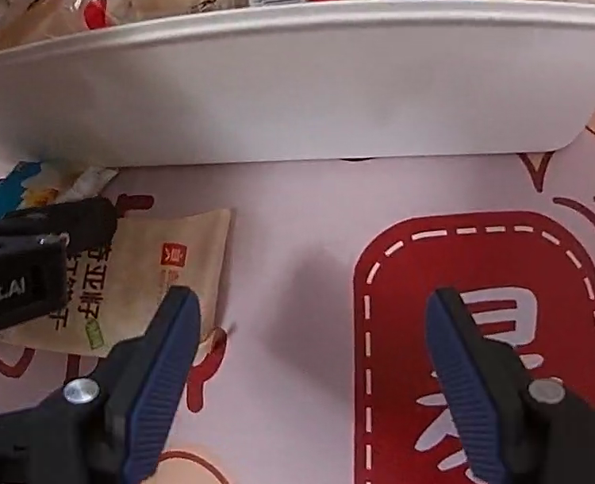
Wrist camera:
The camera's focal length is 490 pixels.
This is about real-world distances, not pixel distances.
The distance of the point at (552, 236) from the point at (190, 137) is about 14.0 cm.
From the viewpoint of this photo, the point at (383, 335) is 16.3 cm away.
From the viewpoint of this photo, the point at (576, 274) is 15.6 cm away.
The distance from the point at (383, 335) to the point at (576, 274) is 7.4 cm.
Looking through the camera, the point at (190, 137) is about 17.4 cm away.
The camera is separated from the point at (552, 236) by 16.3 cm.
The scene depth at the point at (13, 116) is 16.0 cm.
